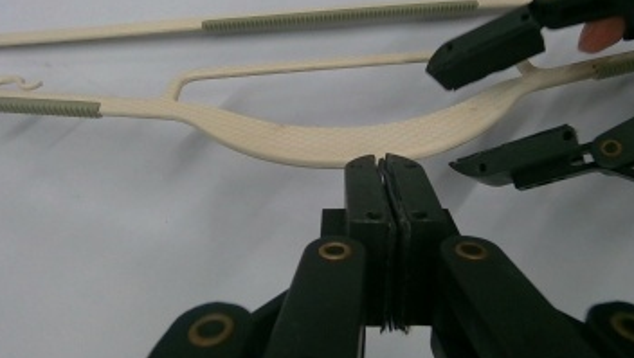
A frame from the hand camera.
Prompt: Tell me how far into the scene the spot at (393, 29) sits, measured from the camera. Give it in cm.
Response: 21.2

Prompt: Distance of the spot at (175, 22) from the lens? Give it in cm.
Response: 22.1

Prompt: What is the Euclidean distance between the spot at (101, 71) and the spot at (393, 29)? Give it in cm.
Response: 15.9

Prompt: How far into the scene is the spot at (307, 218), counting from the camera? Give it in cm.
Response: 17.8

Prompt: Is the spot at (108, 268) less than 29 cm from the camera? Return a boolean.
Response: True

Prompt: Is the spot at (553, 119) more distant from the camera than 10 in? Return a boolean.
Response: False

